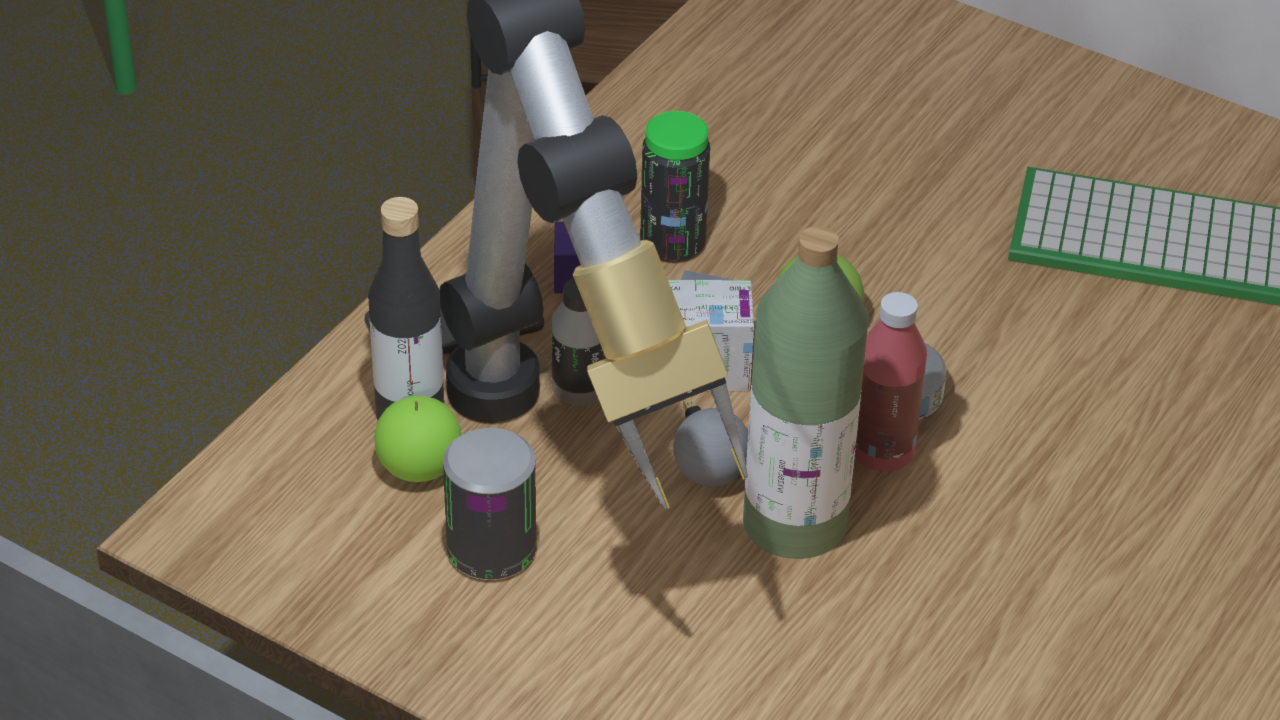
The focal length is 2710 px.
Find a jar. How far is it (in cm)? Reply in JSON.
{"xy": [675, 184], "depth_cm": 245.1}
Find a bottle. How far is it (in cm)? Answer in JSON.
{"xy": [574, 349], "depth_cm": 233.2}
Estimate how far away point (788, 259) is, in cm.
252.6
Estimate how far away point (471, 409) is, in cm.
235.0
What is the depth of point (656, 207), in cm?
247.6
